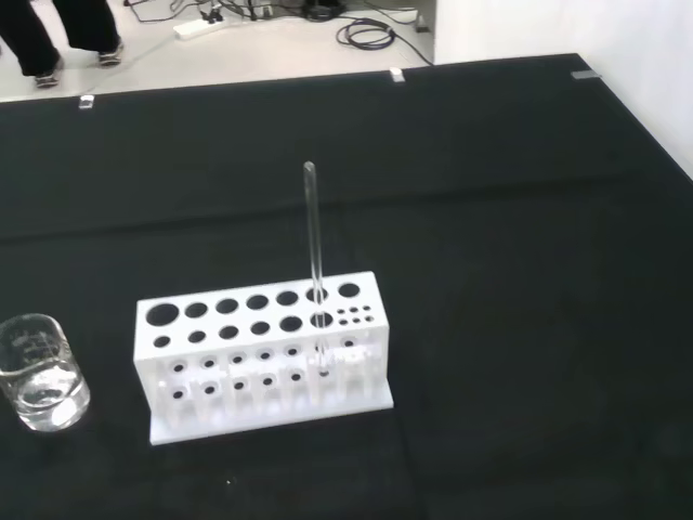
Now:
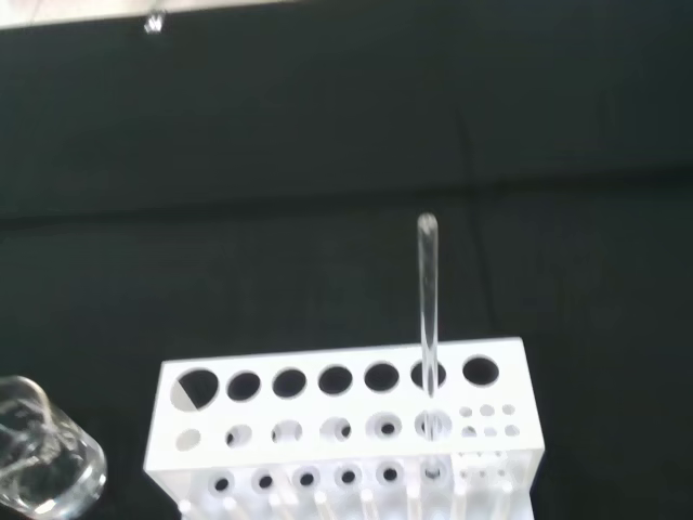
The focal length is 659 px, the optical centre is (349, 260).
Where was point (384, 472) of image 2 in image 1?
[291, 376]
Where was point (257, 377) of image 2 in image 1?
[204, 305]
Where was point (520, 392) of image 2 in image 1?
[373, 299]
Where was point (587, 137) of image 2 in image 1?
[416, 174]
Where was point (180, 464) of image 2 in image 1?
[158, 354]
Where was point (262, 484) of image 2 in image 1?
[206, 391]
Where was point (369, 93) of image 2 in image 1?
[264, 149]
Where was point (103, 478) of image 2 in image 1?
[87, 400]
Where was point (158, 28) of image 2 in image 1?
[90, 105]
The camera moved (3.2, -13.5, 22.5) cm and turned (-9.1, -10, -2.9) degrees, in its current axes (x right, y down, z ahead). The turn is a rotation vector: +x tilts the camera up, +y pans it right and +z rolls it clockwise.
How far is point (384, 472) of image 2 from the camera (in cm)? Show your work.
Match in image 1: (291, 376)
Lens distortion: small
With the camera's turn undone = (291, 376) rotated by (9.1, 10, 2.9) degrees = (403, 270)
Shift in y = 270 - 472 = -202 px
Pixels from centre = 270 - 260 = 10 px
Depth = (focal length × move down - pixels from centre × move ahead) / shift = (659 × (-13.5) - 10 × 22.5) / (-202) = (-8896.5 - 225) / (-202) = -9121.5 / (-202) = 45.2 cm
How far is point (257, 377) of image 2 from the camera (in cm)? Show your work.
Match in image 1: (204, 305)
Lens distortion: small
With the camera's turn undone = (204, 305) rotated by (9.1, 10, 2.9) degrees = (322, 196)
Shift in y = 196 - 377 = -181 px
Pixels from centre = 196 - 260 = -64 px
Depth = (focal length × move down - pixels from centre × move ahead) / shift = (659 × (-13.5) - (-64) × 22.5) / (-181) = (-8896.5 - (-1440)) / (-181) = -7456.5 / (-181) = 41.2 cm
